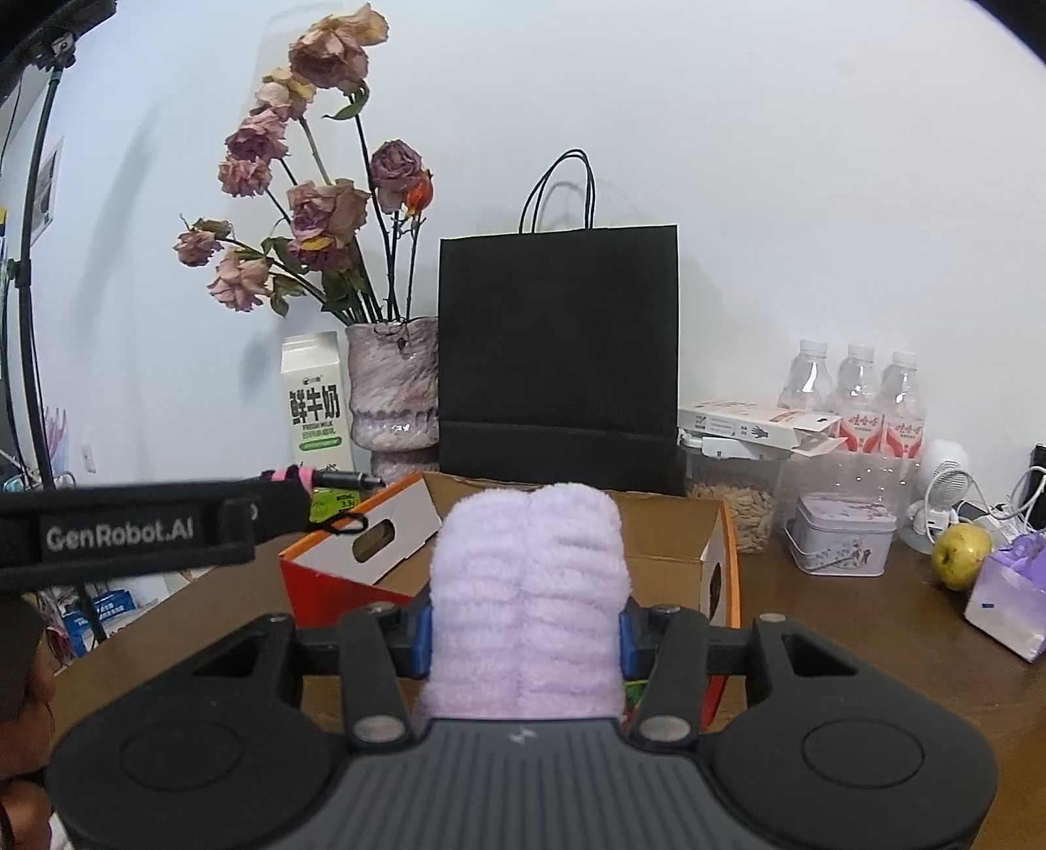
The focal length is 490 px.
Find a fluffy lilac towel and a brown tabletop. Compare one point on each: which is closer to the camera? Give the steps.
Fluffy lilac towel: at (527, 589), depth ~ 10.5 cm
Brown tabletop: at (850, 628), depth ~ 33.1 cm
Compare the depths: 10.5 < 33.1
Closer: fluffy lilac towel
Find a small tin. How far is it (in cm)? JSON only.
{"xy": [841, 533], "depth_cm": 39.9}
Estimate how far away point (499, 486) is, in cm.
51.0
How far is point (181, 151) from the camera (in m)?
0.65
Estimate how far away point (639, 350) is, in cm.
43.2
